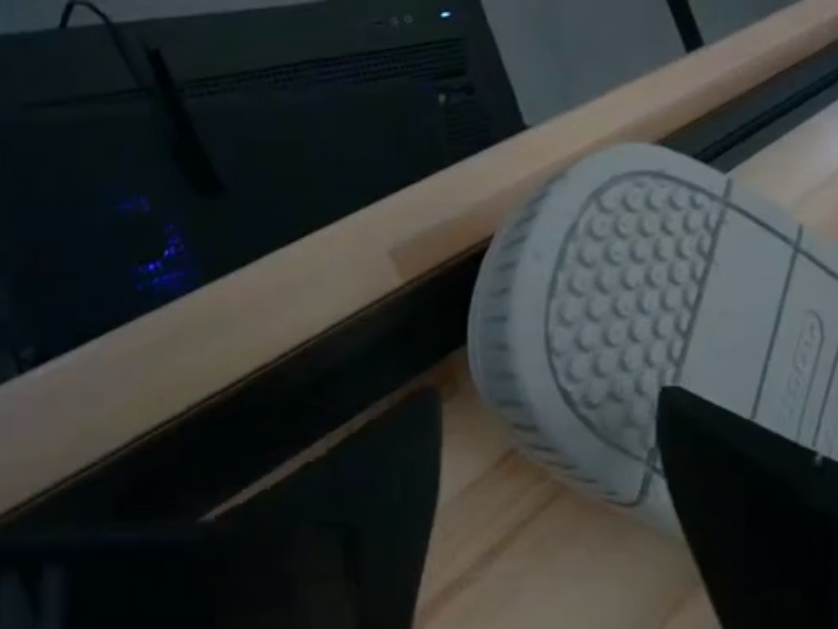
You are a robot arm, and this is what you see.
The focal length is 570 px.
- the light grey slide offset from gripper (L/R): 2.2cm right
- forward gap from the jaw tips along the approach axis to the light grey slide: 1.2cm
- the light grey slide vertical displacement from fingertip boresight, wrist camera: 2.4cm up
